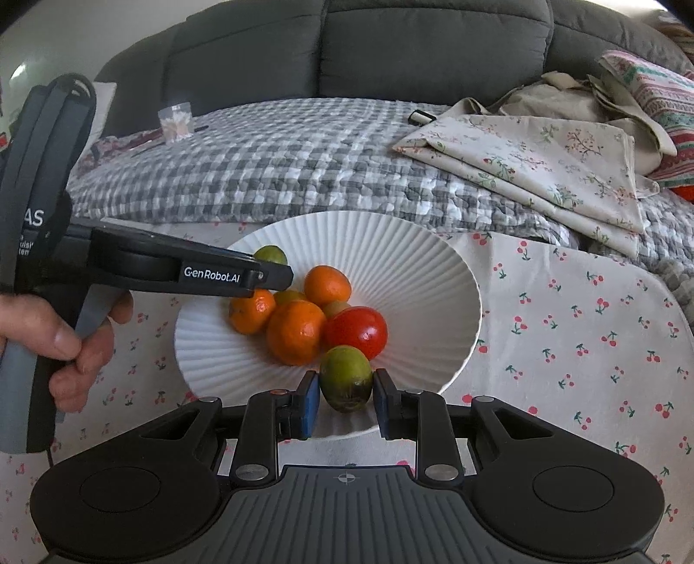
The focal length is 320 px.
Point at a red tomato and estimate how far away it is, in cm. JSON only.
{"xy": [360, 328], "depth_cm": 19.0}
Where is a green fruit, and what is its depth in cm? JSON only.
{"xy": [345, 378], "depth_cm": 12.9}
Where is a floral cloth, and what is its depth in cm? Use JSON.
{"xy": [584, 341], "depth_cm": 20.0}
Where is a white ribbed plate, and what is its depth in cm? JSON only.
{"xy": [401, 271], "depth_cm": 25.2}
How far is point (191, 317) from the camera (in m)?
0.215
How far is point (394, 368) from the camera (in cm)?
19.1
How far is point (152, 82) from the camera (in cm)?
80.3
